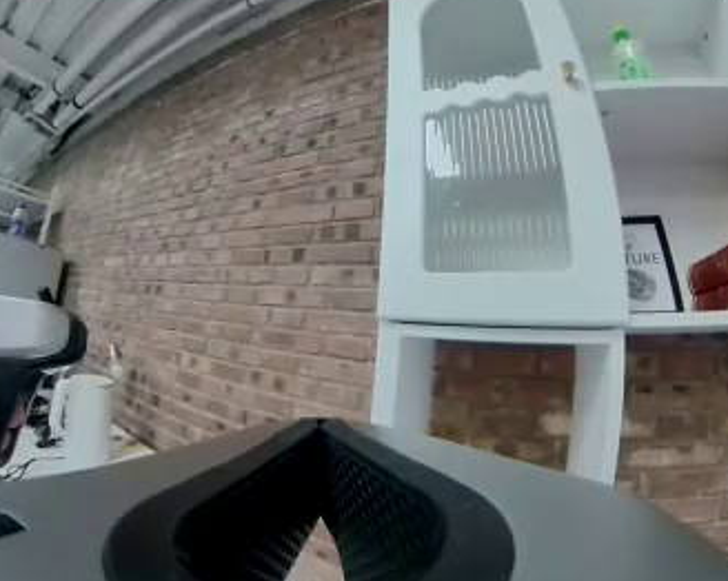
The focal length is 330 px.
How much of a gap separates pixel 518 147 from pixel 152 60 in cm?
187.8

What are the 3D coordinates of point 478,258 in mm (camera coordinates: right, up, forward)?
(143, 38, 409)

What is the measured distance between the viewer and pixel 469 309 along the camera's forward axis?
0.405 metres

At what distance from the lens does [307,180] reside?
940 mm

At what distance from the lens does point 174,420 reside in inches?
40.21

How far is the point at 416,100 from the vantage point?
0.471 meters

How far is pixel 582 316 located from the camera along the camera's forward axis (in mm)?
348

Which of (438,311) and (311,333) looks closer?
(438,311)

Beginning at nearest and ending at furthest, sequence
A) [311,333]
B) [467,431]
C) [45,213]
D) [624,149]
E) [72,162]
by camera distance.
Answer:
[624,149] < [467,431] < [311,333] < [45,213] < [72,162]

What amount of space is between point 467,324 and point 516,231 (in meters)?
0.130

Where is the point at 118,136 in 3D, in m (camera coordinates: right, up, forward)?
(-1.538, 0.949, 1.641)

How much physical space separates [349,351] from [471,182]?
51.1 cm

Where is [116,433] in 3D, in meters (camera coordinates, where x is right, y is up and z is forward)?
(-0.949, -0.590, 1.076)

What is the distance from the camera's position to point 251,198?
1.024m

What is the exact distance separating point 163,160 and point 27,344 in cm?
157.7

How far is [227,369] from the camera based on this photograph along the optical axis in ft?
3.130

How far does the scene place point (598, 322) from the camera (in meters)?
0.342

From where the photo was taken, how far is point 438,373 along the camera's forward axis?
70.8cm

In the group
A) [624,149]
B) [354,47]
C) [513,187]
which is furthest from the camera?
[354,47]

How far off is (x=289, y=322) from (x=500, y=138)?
0.679 m

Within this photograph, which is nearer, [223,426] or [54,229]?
[223,426]

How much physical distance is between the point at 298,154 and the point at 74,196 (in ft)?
6.683
